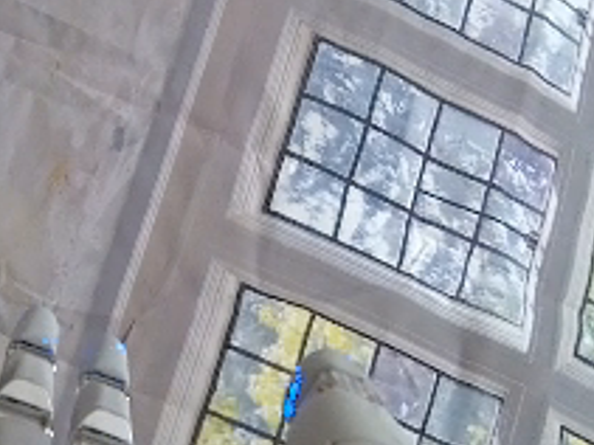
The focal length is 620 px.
1. Please tell me whether the spot at 294,26 or the spot at 513,66 is farther from the camera.
The spot at 513,66.
2. What's the depth of the spot at 555,80 in this frame, in centimetres? Roughly is fine. Write numbers in words.
Seventy-seven centimetres.
3. What's the depth to the spot at 451,359, in centimetres? Roughly is fine. Write numbers in words.
Sixty-four centimetres.
4. In this image, is the spot at 468,314 over 160 centimetres away from the camera?
Nope.
